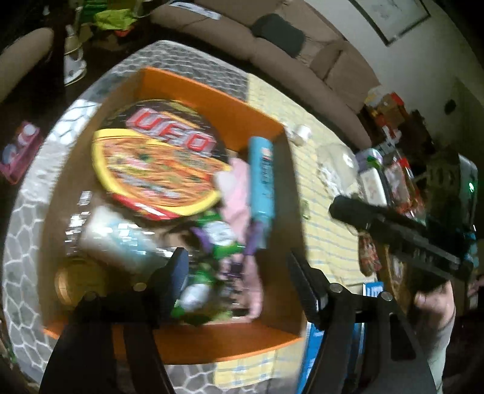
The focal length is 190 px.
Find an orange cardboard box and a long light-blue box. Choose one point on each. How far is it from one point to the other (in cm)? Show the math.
Orange cardboard box: pixel (212, 94), depth ≈ 22.3 cm
Long light-blue box: pixel (262, 182), depth ≈ 25.1 cm
Difference in the image plane ≈ 13.8 cm
Depth difference = 25.1 - 22.3 = 2.8 cm
Distance = sqrt(difference in the image plane^2 + depth difference^2) = sqrt(13.8^2 + 2.8^2) = 14.1 cm
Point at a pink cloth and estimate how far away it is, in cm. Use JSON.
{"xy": [236, 188], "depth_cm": 22.8}
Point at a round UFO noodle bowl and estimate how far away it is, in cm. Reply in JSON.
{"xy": [157, 158], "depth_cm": 18.1}
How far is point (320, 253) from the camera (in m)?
0.35
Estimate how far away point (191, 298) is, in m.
0.16
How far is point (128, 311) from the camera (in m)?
0.06
